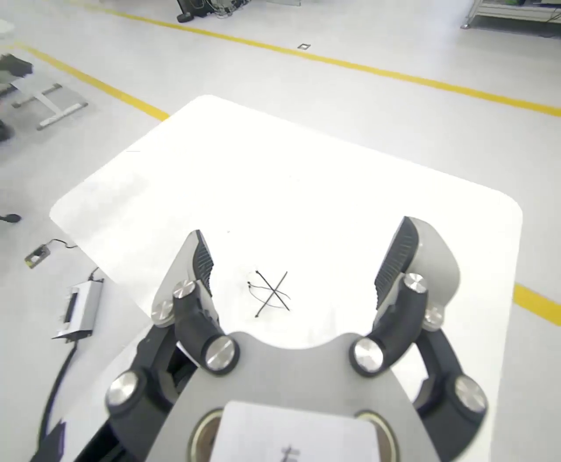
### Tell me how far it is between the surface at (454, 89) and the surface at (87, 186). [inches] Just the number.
95.2

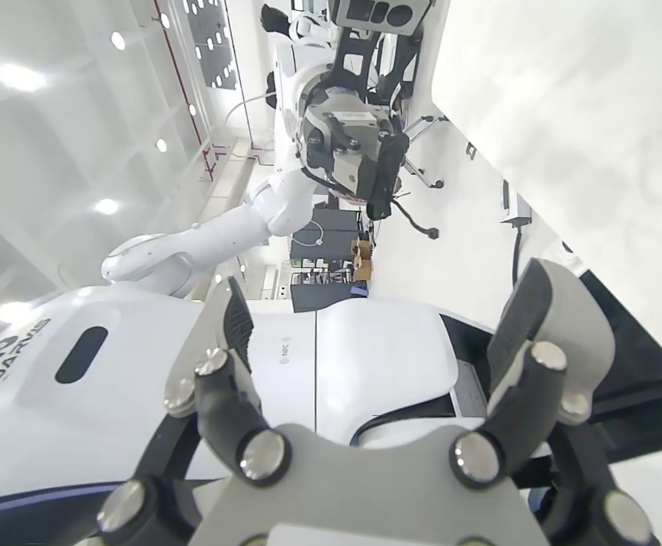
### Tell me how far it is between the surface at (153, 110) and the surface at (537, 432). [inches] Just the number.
282.9

